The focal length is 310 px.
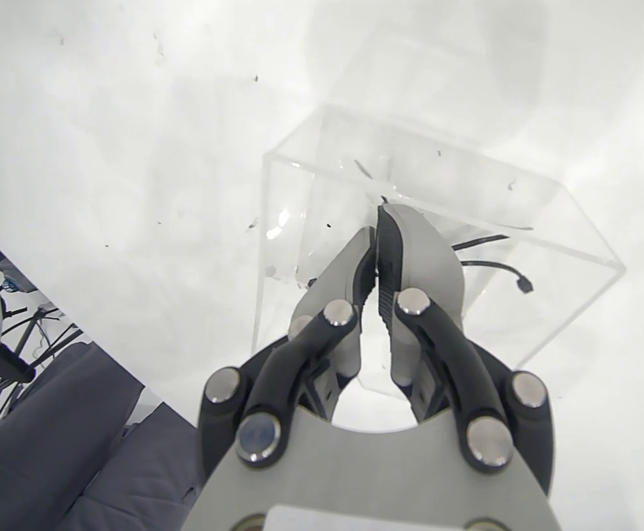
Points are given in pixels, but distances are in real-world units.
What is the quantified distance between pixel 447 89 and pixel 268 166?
0.229 feet

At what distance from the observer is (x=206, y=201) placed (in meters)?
0.14

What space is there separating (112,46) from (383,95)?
0.315 ft

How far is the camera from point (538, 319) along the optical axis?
136 millimetres

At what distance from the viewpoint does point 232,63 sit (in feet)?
0.32

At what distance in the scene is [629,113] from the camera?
74 mm

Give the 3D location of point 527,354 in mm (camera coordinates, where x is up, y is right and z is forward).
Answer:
(-47, 107, 155)

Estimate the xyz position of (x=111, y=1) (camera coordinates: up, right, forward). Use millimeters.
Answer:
(84, -69, 94)

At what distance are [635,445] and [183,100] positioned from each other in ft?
1.10

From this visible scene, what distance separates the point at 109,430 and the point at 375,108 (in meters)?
0.88

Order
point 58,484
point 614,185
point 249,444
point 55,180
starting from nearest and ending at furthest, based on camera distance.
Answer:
1. point 249,444
2. point 614,185
3. point 55,180
4. point 58,484

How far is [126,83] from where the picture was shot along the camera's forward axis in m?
0.11

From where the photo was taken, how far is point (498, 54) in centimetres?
7.5

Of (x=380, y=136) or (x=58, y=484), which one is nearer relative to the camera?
(x=380, y=136)

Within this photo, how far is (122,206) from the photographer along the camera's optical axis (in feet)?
0.52

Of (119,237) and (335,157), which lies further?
(119,237)

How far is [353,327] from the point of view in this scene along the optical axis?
8.4 centimetres
